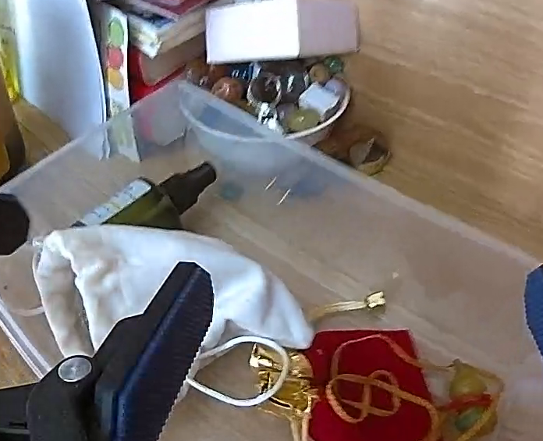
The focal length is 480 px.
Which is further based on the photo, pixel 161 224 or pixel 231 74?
pixel 231 74

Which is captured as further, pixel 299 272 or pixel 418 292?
pixel 299 272

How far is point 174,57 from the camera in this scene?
29.8 centimetres

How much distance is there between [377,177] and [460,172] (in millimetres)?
59

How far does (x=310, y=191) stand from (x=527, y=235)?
16.1cm

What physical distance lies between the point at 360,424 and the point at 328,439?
15 millimetres

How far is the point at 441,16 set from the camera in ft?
0.85

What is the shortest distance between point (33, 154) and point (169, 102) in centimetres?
14.6

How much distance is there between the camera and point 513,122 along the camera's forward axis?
10.64 inches

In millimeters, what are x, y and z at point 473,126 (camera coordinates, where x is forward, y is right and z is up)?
(289, 131, 60)

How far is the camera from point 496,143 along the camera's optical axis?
28.6cm

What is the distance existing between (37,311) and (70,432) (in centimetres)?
21.3

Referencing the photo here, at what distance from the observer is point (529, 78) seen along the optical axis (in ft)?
0.81

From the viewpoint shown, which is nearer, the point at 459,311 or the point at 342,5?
the point at 459,311

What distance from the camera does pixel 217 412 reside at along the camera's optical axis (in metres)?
0.22

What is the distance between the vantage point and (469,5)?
243 mm

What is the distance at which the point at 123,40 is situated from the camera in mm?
273

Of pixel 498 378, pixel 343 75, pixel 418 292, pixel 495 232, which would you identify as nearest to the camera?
pixel 498 378

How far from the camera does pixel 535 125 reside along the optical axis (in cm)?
26.2

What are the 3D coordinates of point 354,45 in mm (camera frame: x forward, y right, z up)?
(299, 53, 115)

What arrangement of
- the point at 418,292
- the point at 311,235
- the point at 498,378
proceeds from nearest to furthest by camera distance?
the point at 498,378, the point at 418,292, the point at 311,235

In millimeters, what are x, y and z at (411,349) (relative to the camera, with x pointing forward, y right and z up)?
(229, 67, -66)

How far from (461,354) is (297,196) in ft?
0.40
